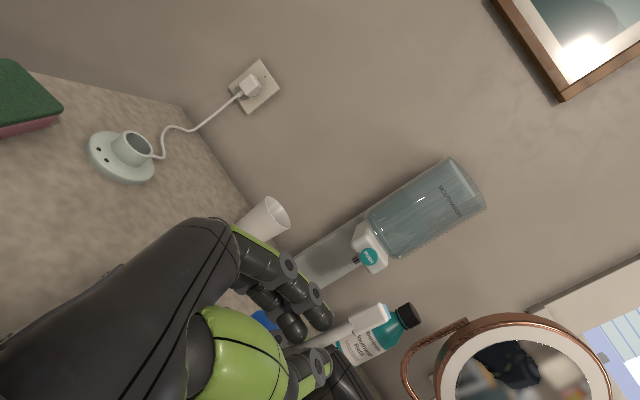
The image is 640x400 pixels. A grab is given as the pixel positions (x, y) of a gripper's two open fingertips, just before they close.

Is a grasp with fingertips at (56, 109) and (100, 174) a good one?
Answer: No

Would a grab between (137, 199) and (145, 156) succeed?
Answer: No

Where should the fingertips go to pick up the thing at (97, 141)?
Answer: [[95, 128], [145, 184]]

